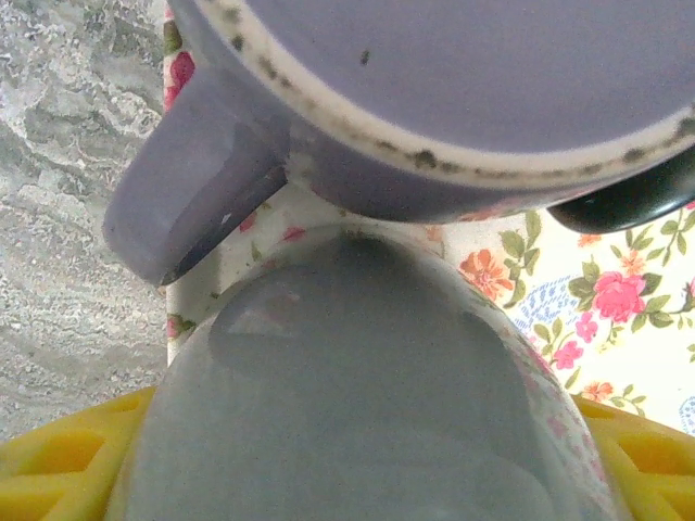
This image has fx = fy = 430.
measured depth of the surface at column 631, row 202 - 0.078 meters
the surface at column 424, row 122-to-surface at column 613, row 268 depth gap - 0.095 meters
camera range to the surface at column 3, row 401 - 0.134 meters
the surface at column 620, row 153 range from camera - 0.041 meters
